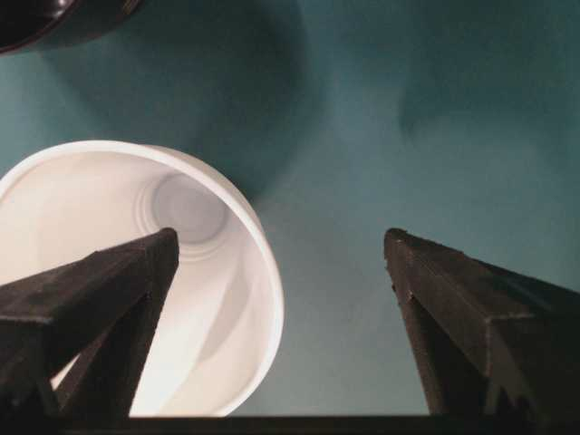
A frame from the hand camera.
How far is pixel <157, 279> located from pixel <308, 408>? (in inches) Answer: I'd say 5.7in.
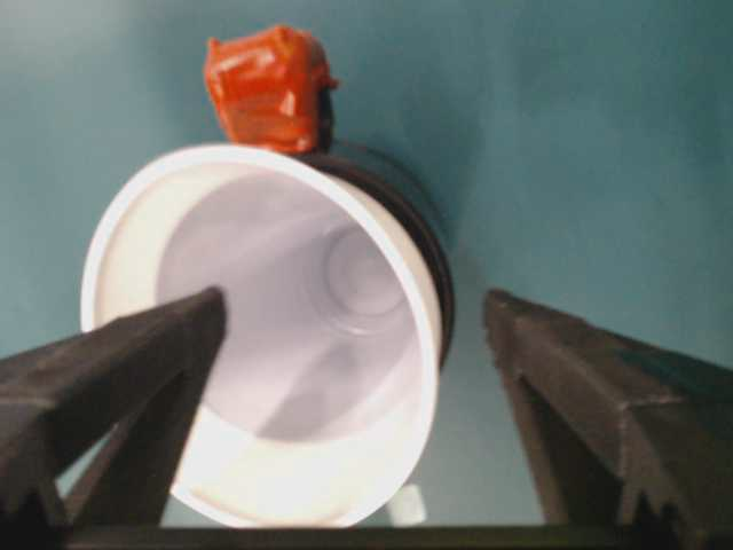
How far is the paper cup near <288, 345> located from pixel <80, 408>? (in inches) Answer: I'd say 5.1in.
